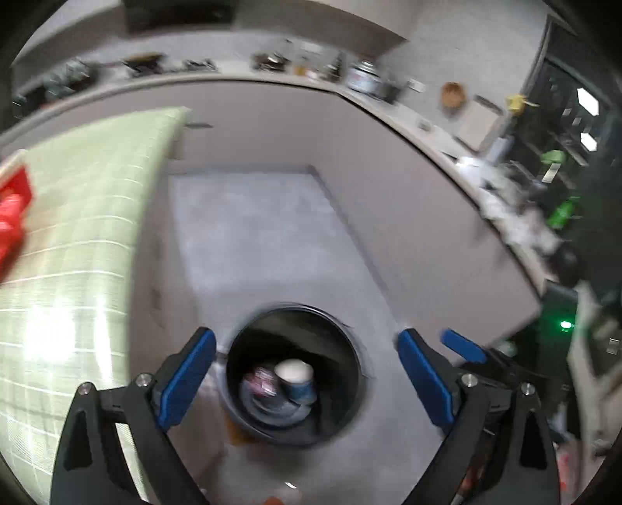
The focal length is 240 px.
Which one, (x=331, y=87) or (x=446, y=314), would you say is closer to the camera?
(x=446, y=314)

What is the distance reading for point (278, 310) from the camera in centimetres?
41.6

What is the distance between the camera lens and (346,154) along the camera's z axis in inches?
58.39

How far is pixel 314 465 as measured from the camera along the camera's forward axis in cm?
73.4

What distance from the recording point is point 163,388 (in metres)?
0.064

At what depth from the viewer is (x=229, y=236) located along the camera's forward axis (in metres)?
1.354

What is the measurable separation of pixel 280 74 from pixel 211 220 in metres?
1.122

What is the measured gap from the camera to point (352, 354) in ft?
1.323

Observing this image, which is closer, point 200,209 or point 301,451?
point 301,451

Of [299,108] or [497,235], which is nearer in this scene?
[497,235]

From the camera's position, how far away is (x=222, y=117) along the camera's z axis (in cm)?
137.1

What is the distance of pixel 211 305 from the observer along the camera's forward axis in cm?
106.9

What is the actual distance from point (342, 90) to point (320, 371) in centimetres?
165.8

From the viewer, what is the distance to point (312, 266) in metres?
1.367

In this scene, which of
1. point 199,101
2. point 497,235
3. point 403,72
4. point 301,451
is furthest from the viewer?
point 403,72

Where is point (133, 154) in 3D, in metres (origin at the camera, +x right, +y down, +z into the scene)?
(-0.249, -0.163, 0.257)

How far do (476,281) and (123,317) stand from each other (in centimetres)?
106.0

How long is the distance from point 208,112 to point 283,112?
0.540 meters

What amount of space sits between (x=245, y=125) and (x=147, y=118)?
1.355m

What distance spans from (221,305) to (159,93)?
55.75 inches

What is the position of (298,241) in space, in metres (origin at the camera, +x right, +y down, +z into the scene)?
(-0.025, -0.140, 1.460)

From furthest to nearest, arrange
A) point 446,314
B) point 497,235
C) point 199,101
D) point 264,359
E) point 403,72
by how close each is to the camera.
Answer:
point 403,72
point 199,101
point 446,314
point 497,235
point 264,359

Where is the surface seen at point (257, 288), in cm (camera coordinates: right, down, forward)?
(-22.9, 12.5, 119.4)
